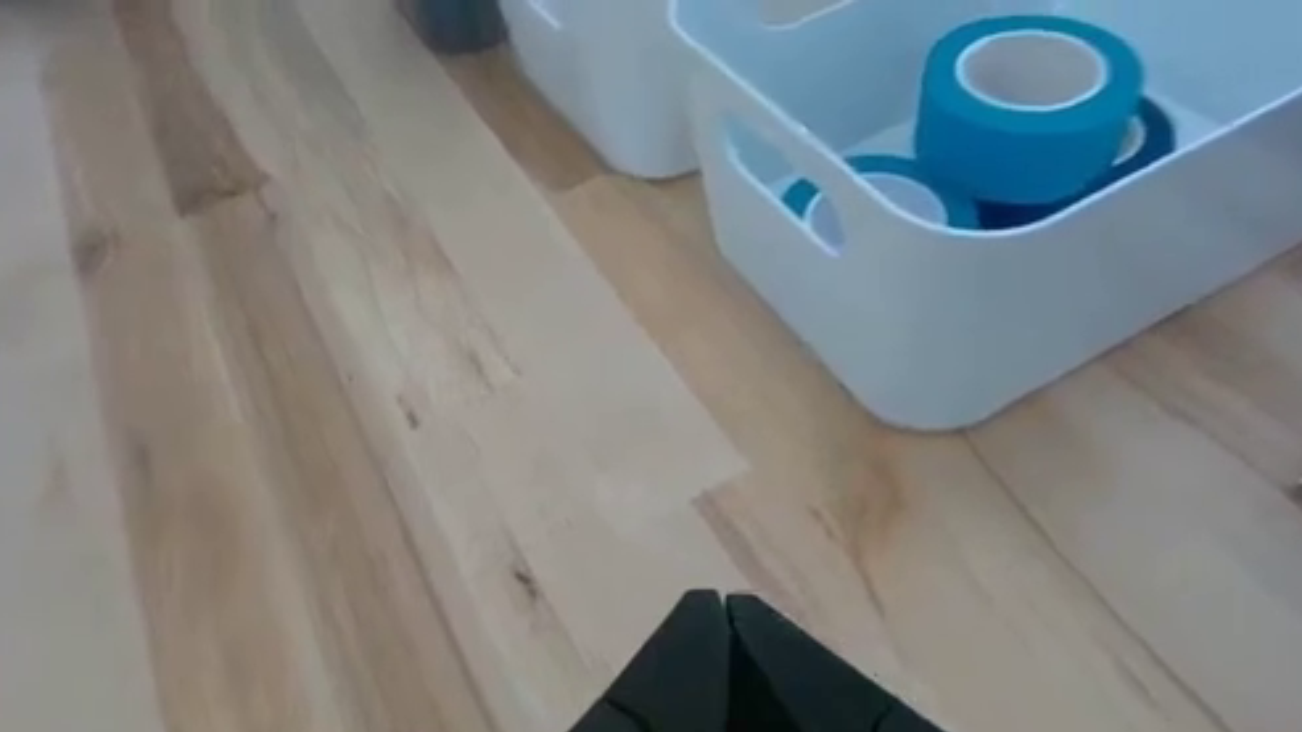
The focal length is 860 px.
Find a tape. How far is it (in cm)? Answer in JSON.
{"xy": [1031, 77], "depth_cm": 26.1}
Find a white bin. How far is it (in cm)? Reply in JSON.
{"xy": [949, 318], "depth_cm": 20.5}
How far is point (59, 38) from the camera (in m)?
0.456
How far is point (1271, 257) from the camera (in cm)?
27.0
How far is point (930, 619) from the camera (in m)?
0.219
